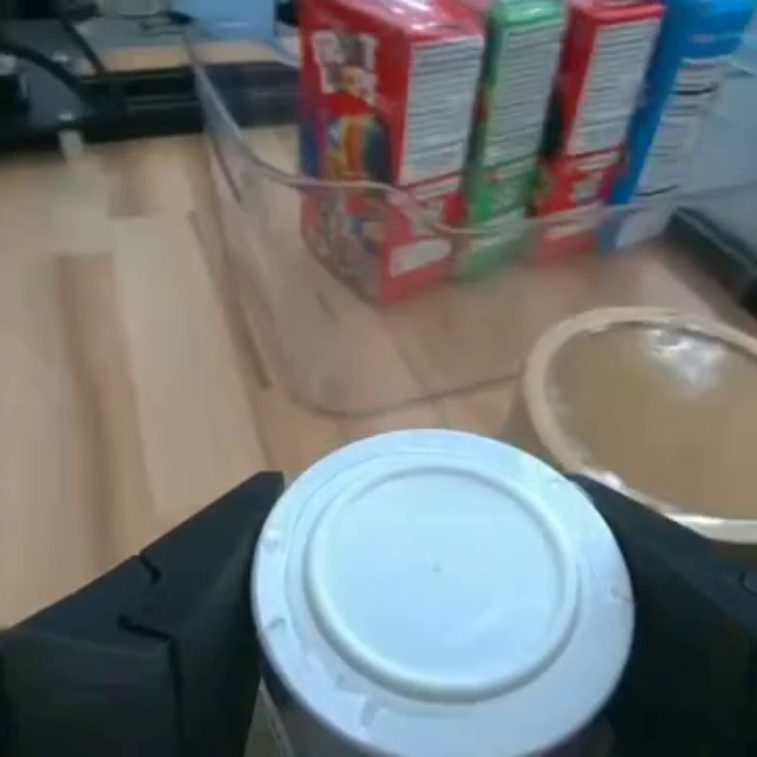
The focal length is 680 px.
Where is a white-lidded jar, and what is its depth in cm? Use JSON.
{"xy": [442, 600], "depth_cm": 7.8}
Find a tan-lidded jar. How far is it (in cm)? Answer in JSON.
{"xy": [686, 434], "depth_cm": 12.0}
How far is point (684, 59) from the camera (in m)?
0.295
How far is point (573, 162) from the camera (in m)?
0.317
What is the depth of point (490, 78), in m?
0.274
